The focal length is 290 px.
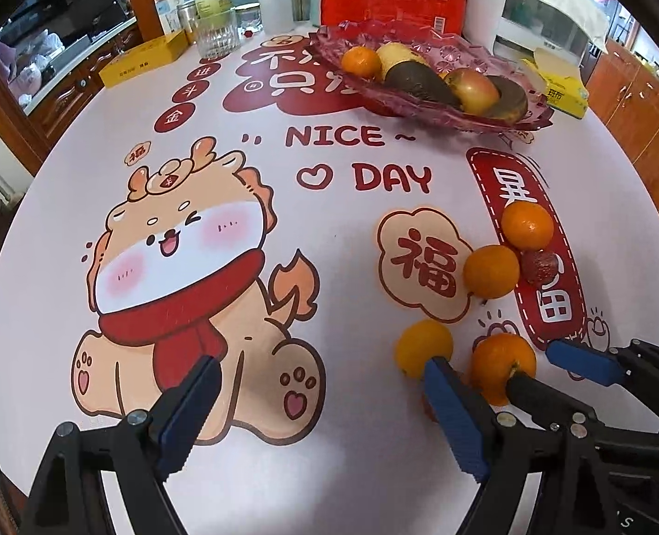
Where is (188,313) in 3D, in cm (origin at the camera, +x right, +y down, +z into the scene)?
(-9.5, 3.1, 17.5)

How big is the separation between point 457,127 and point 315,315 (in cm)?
19.5

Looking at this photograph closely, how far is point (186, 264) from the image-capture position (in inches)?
7.53

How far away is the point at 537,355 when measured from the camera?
16.3 centimetres

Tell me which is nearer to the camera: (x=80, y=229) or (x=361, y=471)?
(x=361, y=471)

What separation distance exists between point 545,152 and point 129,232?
47.5cm

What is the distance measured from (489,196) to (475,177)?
0.02 m

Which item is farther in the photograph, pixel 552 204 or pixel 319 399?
pixel 552 204

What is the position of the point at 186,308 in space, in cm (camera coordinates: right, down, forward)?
(-9.8, 2.7, 17.7)

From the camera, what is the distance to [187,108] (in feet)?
0.94

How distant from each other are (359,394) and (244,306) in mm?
91

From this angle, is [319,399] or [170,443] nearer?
[170,443]

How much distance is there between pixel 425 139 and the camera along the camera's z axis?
254 mm

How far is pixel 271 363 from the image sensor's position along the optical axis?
16.3 centimetres

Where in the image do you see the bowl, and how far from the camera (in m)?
(497,122), 0.168 m

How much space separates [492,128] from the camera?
18.2 centimetres

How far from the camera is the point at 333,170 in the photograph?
0.23 m

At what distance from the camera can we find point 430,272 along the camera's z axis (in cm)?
19.1

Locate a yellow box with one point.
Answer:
[144, 62]
